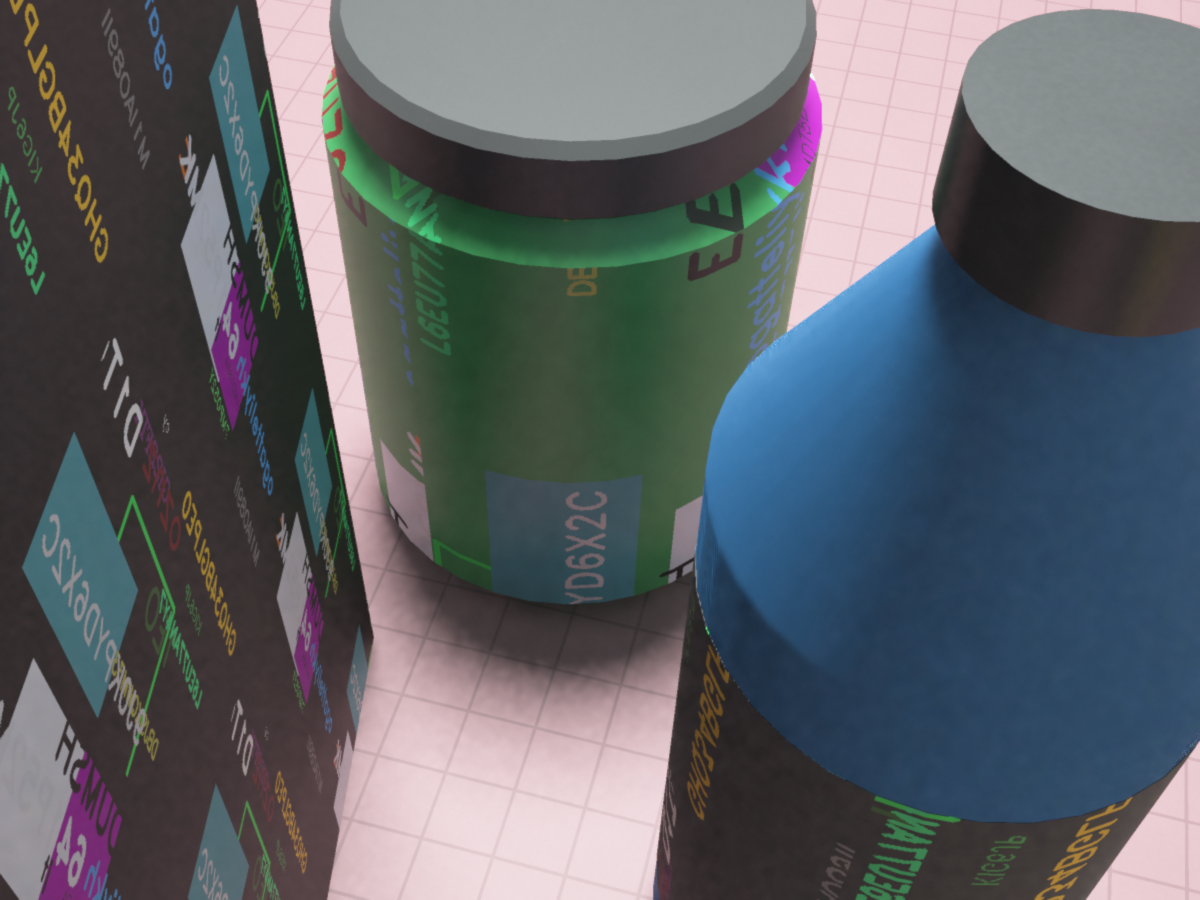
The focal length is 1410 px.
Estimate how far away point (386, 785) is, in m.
0.268
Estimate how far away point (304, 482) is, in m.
0.217
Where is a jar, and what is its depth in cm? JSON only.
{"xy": [564, 264], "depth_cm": 21.8}
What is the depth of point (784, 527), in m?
0.148
